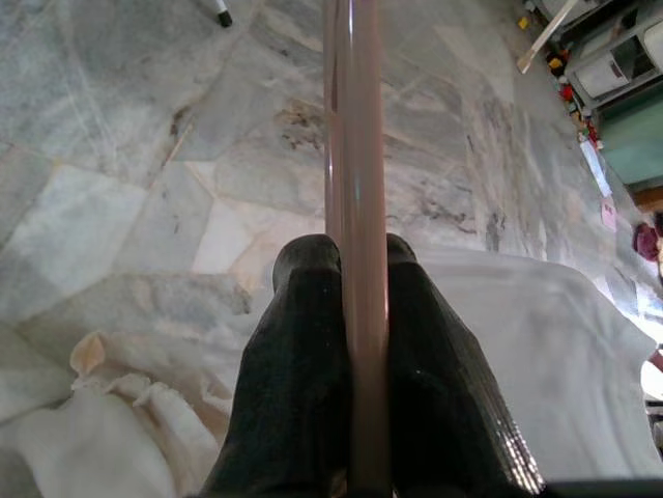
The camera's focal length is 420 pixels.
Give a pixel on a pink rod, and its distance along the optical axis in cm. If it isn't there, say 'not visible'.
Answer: x=347, y=125, 7.1 cm
